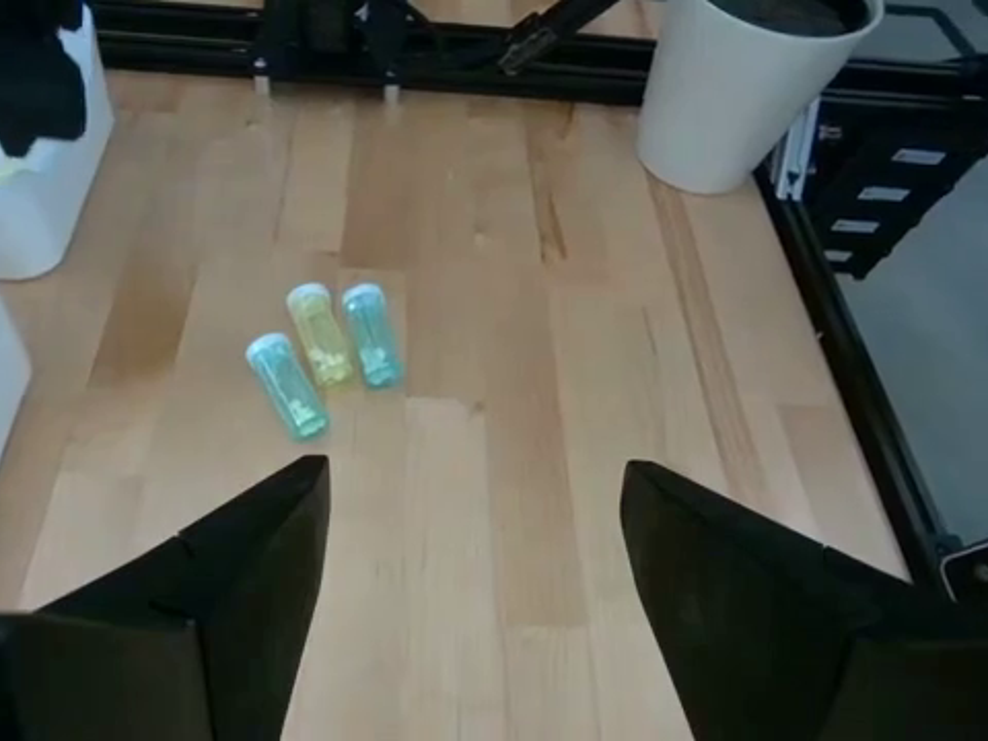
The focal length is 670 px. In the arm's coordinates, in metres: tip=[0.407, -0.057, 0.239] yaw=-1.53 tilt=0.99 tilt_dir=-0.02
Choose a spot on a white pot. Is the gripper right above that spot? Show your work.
White pot: at (737, 75)
Going straight down, the gripper lands at: (393, 731)
Error right in the picture ≈ 0.212 m
Error up in the picture ≈ 0.370 m
Picture right, in the arm's axes = (cos(yaw), sin(yaw)) = (cos(-1.53), sin(-1.53)) = (0.041, -0.999)
Picture up, in the arm's axes = (-sin(yaw), cos(yaw)) = (0.999, 0.041)
Move = error right * picture right + error up * picture up = 0.212 * (0.041, -0.999) + 0.370 * (0.999, 0.041) = (0.378, -0.197) m
Goal = tip + move = (0.407, -0.057) + (0.378, -0.197) = (0.785, -0.254) m
Length of the move = sqrt(0.378^2 + (-0.197)^2) = 0.426 m
Lined up (within 0.02 m)? 0.426 >= 0.02, so no
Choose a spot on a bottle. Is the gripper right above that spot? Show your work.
Bottle: at (363, 297)
Going straight down, the gripper lands at: (393, 731)
Error right in the picture ≈ -0.026 m
Error up in the picture ≈ 0.233 m
Picture right, in the arm's axes = (cos(yaw), sin(yaw)) = (cos(-1.53), sin(-1.53)) = (0.041, -0.999)
Picture up, in the arm's axes = (-sin(yaw), cos(yaw)) = (0.999, 0.041)
Move = error right * picture right + error up * picture up = -0.026 * (0.041, -0.999) + 0.233 * (0.999, 0.041) = (0.232, 0.036) m
Goal = tip + move = (0.407, -0.057) + (0.232, 0.036) = (0.639, -0.021) m
Length of the move = sqrt(0.232^2 + 0.036^2) = 0.235 m
Lined up (within 0.02 m)? 0.235 >= 0.02, so no
